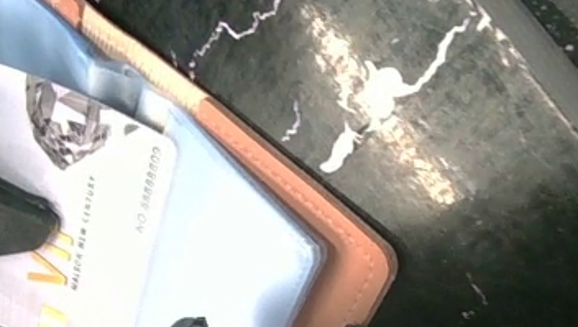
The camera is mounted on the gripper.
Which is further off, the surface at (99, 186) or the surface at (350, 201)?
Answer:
surface at (99, 186)
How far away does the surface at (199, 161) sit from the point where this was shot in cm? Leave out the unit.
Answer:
16
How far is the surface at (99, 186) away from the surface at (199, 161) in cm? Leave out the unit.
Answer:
3
